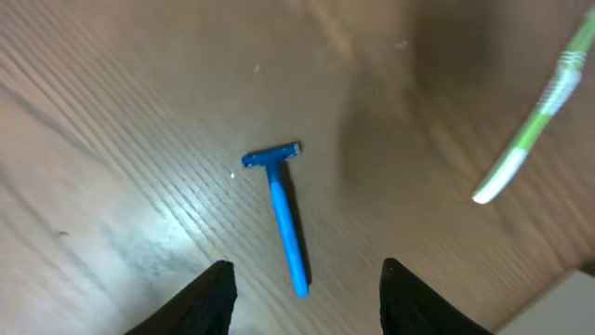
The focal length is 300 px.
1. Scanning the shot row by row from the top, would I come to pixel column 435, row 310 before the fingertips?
No.
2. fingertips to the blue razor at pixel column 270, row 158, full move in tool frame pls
In the gripper frame, the offset from the fingertips to the blue razor at pixel column 270, row 158 is 22 mm to the left, 22 mm down and 137 mm forward.
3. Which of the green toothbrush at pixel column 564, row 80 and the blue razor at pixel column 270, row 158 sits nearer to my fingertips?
The nearer one: the blue razor.
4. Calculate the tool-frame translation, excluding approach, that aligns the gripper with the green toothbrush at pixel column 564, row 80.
Move 199 mm to the right and 32 mm up.
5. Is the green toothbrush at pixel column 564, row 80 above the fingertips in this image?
Yes.
